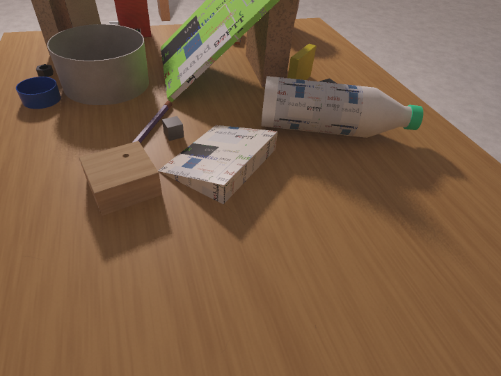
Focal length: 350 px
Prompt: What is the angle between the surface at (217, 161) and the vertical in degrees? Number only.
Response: 73

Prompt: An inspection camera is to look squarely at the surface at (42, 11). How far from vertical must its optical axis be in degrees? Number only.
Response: 90

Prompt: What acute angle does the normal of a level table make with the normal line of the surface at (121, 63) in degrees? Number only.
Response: 89

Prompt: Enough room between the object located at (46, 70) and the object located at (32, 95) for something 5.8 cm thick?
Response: No.

